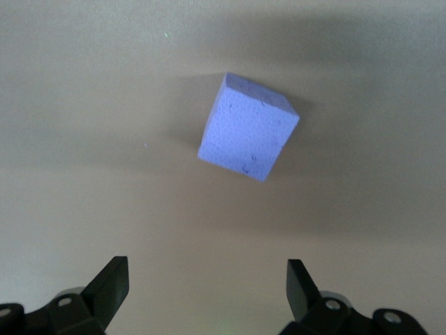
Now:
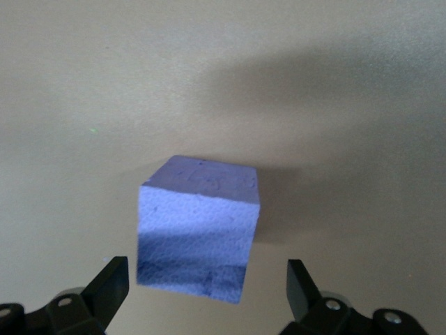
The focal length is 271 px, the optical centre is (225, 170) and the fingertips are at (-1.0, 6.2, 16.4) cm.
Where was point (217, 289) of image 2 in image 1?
[253, 169]
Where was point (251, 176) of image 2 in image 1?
[285, 100]
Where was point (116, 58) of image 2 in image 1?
out of view
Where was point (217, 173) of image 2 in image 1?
[263, 92]
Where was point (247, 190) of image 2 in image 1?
[288, 107]
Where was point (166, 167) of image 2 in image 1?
[228, 79]
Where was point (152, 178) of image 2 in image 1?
[227, 83]
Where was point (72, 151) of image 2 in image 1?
[143, 48]
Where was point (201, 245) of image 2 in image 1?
[252, 137]
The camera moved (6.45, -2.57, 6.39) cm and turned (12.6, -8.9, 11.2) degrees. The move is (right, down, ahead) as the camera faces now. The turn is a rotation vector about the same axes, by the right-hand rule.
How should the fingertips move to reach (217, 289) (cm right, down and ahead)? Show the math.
In image 1: (253, 169)
Lens distortion: small
Without the rotation = (253, 169) rotated by (-12.6, 8.9, -11.2) degrees = (303, 220)
Disparity in x = 303 - 217 = 86 px
Pixels from centre = 303 - 225 = 78 px
Depth = (focal length * move right - pixels from centre * move ahead) / disparity = (271 * 6.45 - 78 * 6.39) / 86 = (1747.95 - 498.42) / 86 = 1249.53 / 86 = 14.5 cm
Right of the camera = (x - centre x) * depth / focal length = (217 - 225) * 14.5 / 271 = -0.4 cm
Down from the camera = (y - centre y) * depth / focal length = (289 - 170) * 14.5 / 271 = 6.4 cm
From the fingertips = (right, down, depth) - fingertips = (-0.4, 6.4, 14.5) - (-1.0, 6.2, 16.4) = (0.6, 0.2, -1.9) cm
Between the fingers? yes
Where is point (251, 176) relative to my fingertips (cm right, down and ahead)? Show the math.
In image 1: (285, 100)
Lens distortion: small
Without the rotation = (285, 100) rotated by (-12.6, 8.9, -11.2) degrees = (318, 145)
Disparity in x = 318 - 251 = 67 px
Pixels from centre = 318 - 225 = 93 px
Depth = (focal length * move right - pixels from centre * move ahead) / disparity = (271 * 6.45 - 93 * 6.39) / 67 = (1747.95 - 594.27) / 67 = 1153.68 / 67 = 17.2 cm
Right of the camera = (x - centre x) * depth / focal length = (251 - 225) * 17.2 / 271 = 1.7 cm
Down from the camera = (y - centre y) * depth / focal length = (176 - 170) * 17.2 / 271 = 0.4 cm
From the fingertips = (right, down, depth) - fingertips = (1.7, 0.4, 17.2) - (-1.0, 6.2, 16.4) = (2.7, -5.8, 0.8) cm
Between the fingers? no
